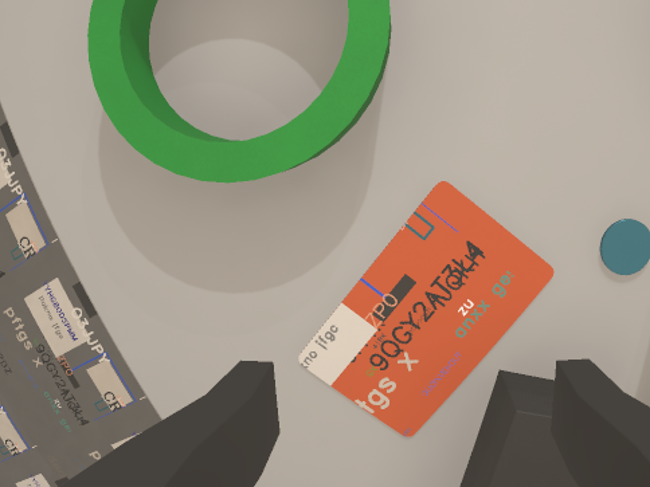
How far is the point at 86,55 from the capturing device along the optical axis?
0.203 metres

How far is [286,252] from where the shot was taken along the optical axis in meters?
0.207

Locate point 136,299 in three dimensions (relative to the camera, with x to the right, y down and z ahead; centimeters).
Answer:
(-7.4, 2.2, 21.8)

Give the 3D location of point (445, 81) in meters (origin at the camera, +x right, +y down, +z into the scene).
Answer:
(0.040, -0.055, 0.189)

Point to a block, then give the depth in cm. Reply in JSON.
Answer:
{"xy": [520, 474], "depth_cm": 17.7}

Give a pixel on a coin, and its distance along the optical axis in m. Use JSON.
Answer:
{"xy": [626, 247], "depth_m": 0.189}

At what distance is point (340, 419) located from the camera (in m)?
0.217

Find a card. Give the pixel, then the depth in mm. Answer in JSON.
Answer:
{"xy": [426, 311], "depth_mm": 204}

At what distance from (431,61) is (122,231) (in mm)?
129

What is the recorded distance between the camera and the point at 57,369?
1.269m

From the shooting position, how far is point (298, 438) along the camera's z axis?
0.221 metres

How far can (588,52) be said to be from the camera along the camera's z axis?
0.590 ft

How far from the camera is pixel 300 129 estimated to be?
0.174m

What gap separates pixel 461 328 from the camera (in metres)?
0.203
